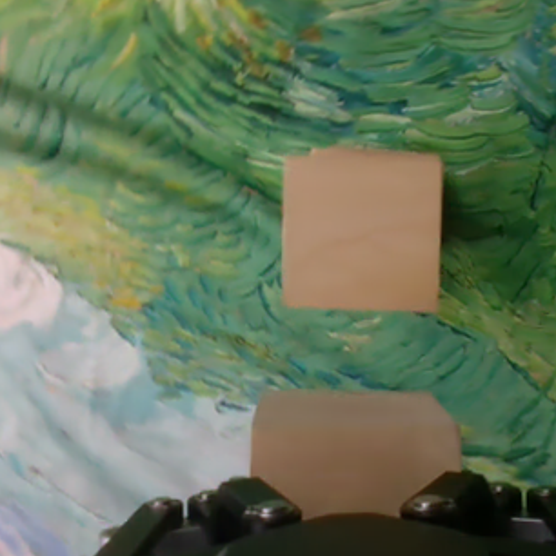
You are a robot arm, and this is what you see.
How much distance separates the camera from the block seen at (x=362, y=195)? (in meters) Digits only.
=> 0.309
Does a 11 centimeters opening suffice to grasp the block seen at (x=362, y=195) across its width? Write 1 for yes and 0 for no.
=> 1
